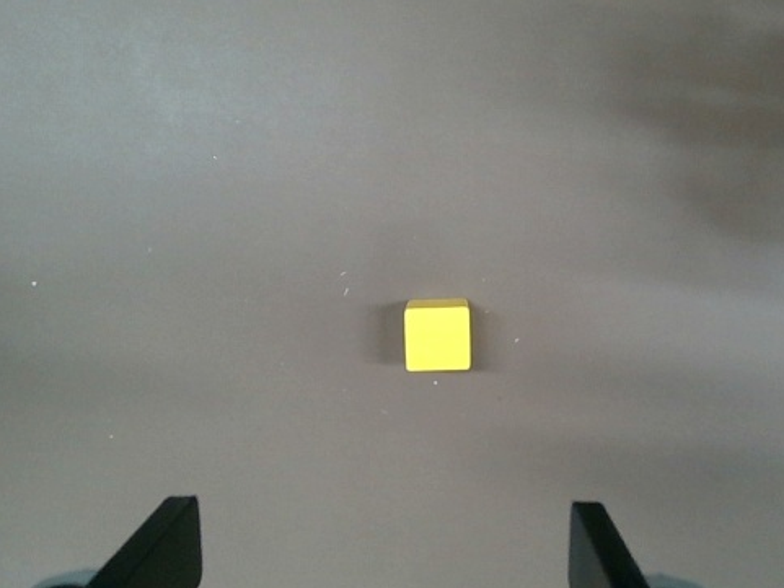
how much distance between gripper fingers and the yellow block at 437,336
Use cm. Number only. 32.3
